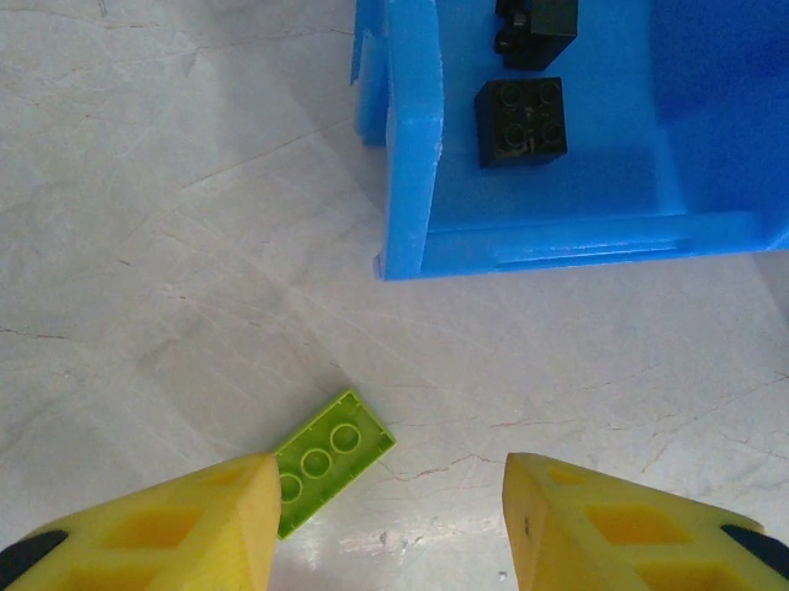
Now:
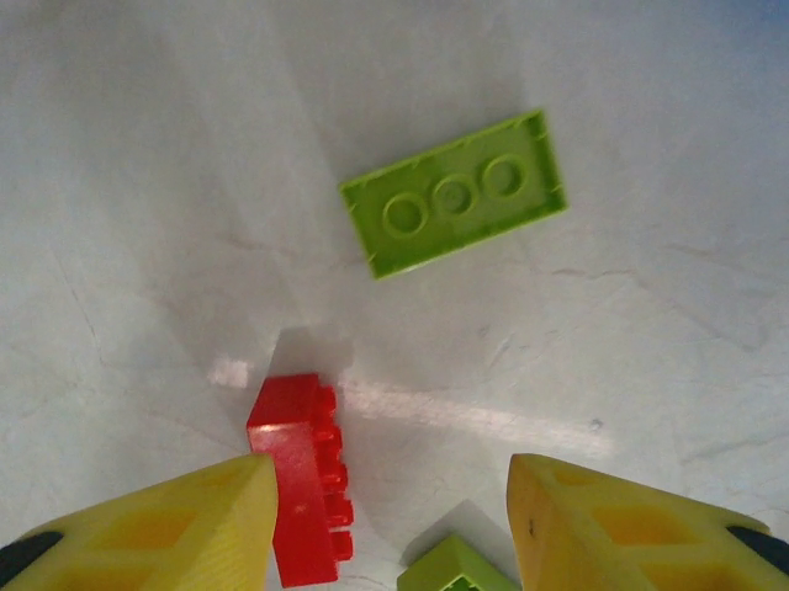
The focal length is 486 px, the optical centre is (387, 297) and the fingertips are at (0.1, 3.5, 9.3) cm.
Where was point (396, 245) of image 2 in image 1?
[289, 509]
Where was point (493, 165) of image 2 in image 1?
[334, 433]
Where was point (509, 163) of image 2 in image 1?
[346, 426]
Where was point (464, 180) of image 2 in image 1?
[318, 449]
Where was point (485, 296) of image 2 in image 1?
[373, 512]
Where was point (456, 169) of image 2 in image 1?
[311, 443]
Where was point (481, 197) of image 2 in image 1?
[335, 455]
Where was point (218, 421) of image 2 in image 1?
out of view
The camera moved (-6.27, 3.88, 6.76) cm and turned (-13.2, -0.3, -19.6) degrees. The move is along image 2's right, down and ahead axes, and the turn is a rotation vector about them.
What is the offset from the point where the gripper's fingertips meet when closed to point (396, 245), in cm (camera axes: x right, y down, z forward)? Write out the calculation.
In image 1: (289, 509)
Lens distortion: small
Corrected for the turn = (289, 509) rotated by (13.2, 0.3, 19.6) degrees = (254, 347)
Disparity in x = 254 - 396 = -142 px
Pixels from centre = 254 - 387 = -133 px
Depth = (focal length * move right - pixels from centre * move ahead) / disparity = (486 * (-6.27) - (-133) * 6.76) / (-142) = (-3047.22 - (-899.08)) / (-142) = -2148.14 / (-142) = 15.1 cm
Right of the camera = (x - centre x) * depth / focal length = (396 - 387) * 15.1 / 486 = 0.3 cm
Down from the camera = (y - centre y) * depth / focal length = (245 - 297) * 15.1 / 486 = -1.6 cm
From the fingertips = (right, down, depth) - fingertips = (0.3, -1.6, 15.1) - (0.1, 3.5, 9.3) = (0.2, -5.1, 5.8) cm
If I closed now, would that point be between the fingertips? no
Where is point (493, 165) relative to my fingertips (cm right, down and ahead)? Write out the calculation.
In image 1: (334, 433)
Lens distortion: small
Corrected for the turn = (334, 433) rotated by (13.2, 0.3, 19.6) degrees = (316, 296)
Disparity in x = 316 - 493 = -177 px
Pixels from centre = 316 - 387 = -71 px
Depth = (focal length * move right - pixels from centre * move ahead) / disparity = (486 * (-6.27) - (-71) * 6.76) / (-177) = (-3047.22 - (-479.96)) / (-177) = -2567.26 / (-177) = 14.5 cm
Right of the camera = (x - centre x) * depth / focal length = (493 - 387) * 14.5 / 486 = 3.2 cm
Down from the camera = (y - centre y) * depth / focal length = (165 - 297) * 14.5 / 486 = -3.9 cm
From the fingertips = (right, down, depth) - fingertips = (3.2, -3.9, 14.5) - (0.1, 3.5, 9.3) = (3.1, -7.4, 5.2) cm
If I closed now, would that point be between the fingertips? no
